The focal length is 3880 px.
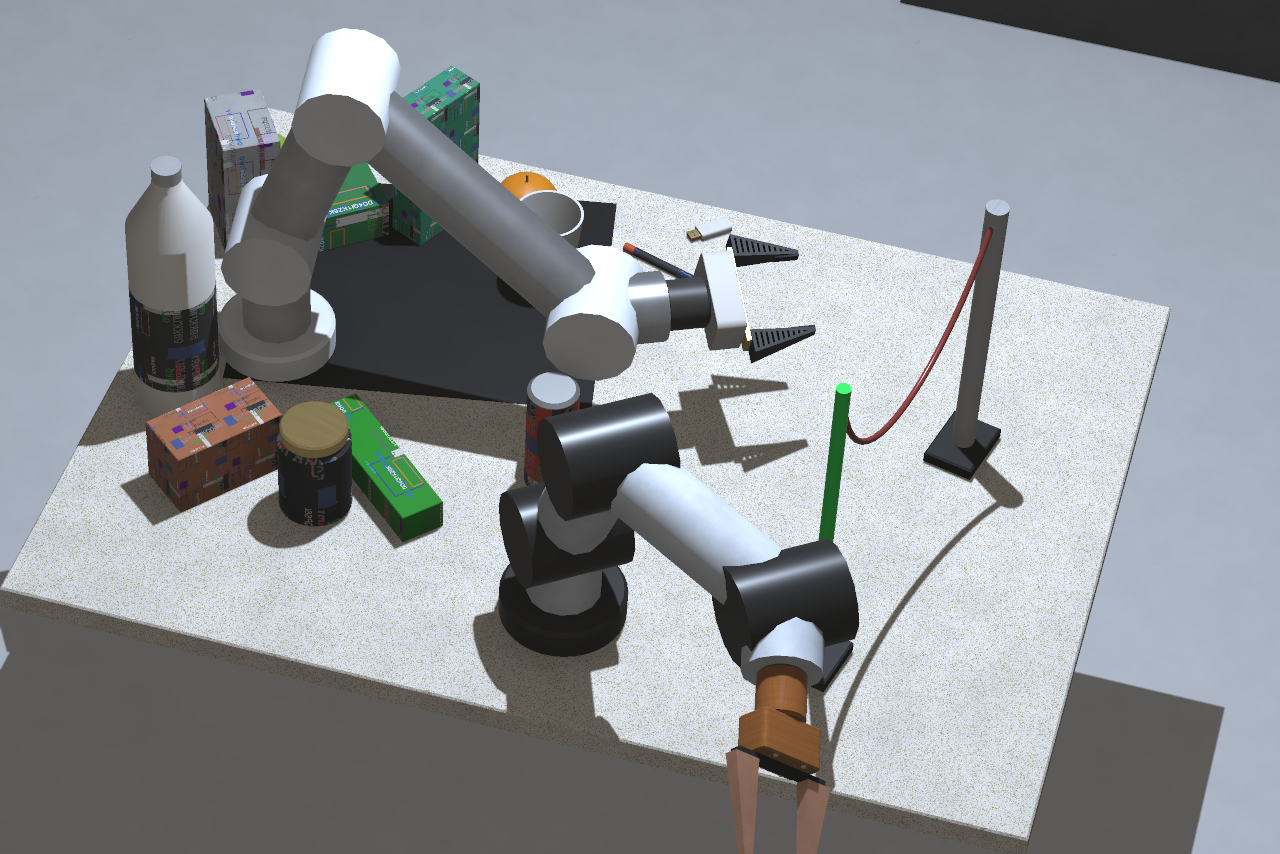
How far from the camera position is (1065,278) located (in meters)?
5.160

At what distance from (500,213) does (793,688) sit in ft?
2.134

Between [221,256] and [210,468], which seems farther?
[221,256]

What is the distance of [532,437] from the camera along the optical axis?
12.808ft

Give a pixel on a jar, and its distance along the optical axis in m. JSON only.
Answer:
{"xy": [314, 464], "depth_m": 3.843}

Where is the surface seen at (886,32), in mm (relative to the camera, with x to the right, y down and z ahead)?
(350, -560, 5506)

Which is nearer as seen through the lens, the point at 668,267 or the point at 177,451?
the point at 177,451

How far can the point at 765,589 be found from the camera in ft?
11.425

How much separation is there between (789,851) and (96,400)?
3.631 feet

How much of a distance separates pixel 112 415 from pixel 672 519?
76.4cm

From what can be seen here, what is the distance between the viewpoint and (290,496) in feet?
12.750

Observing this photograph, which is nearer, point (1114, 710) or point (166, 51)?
point (1114, 710)

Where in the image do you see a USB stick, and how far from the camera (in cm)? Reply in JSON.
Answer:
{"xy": [710, 229], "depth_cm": 424.0}

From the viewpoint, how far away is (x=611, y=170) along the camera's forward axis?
5271 mm

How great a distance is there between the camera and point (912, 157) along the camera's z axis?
17.449 feet

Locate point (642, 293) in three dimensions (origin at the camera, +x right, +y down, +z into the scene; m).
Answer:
(0.003, -0.134, 3.895)

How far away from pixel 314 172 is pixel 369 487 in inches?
12.77

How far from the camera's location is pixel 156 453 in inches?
153.91

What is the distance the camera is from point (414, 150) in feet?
12.559
